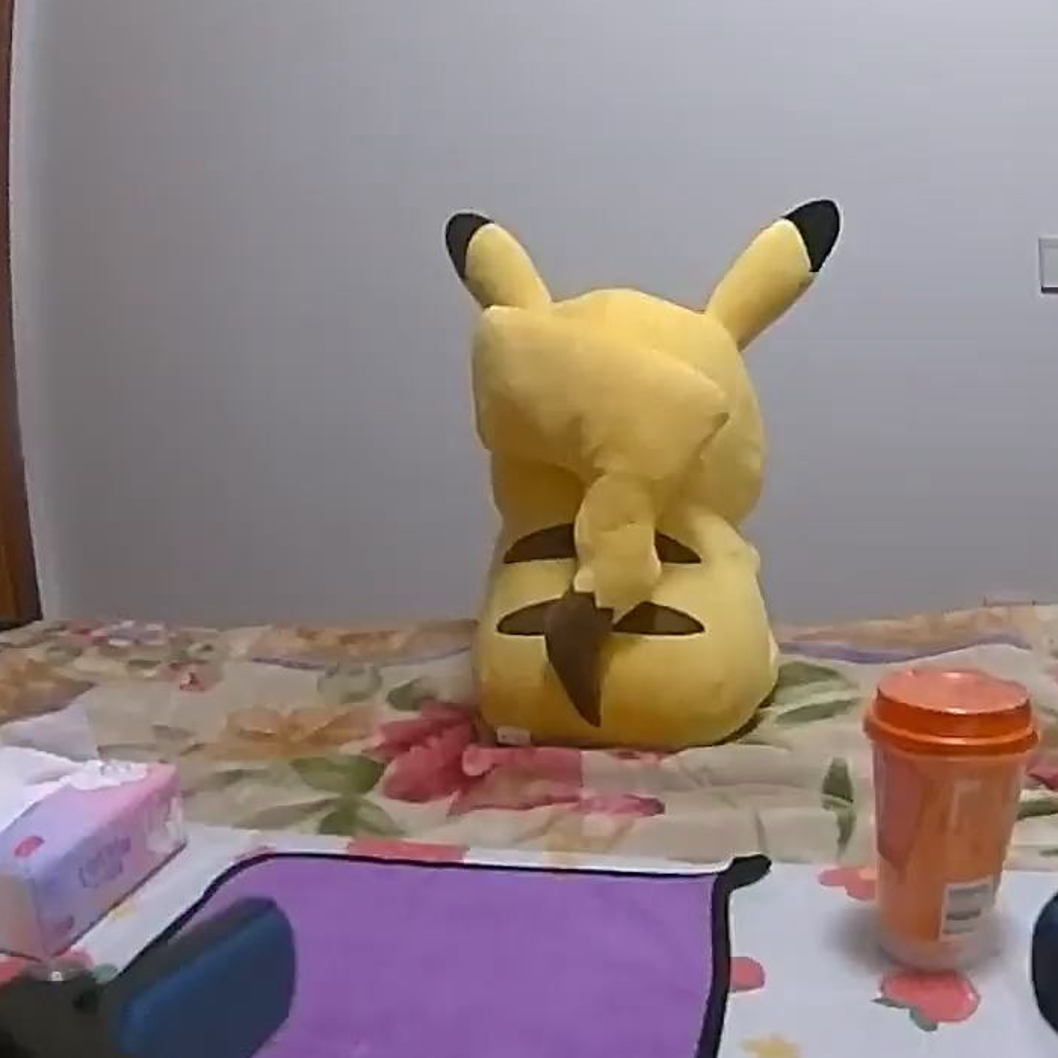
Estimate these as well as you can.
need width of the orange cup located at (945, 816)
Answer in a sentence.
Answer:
From the image, the width of the orange cup located at (945, 816) is estimated at 2.7 in.
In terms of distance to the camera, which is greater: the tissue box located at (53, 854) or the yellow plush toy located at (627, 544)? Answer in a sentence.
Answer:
Of the tissue box located at (53, 854) and the yellow plush toy located at (627, 544), the one farther from the camera is the yellow plush toy.
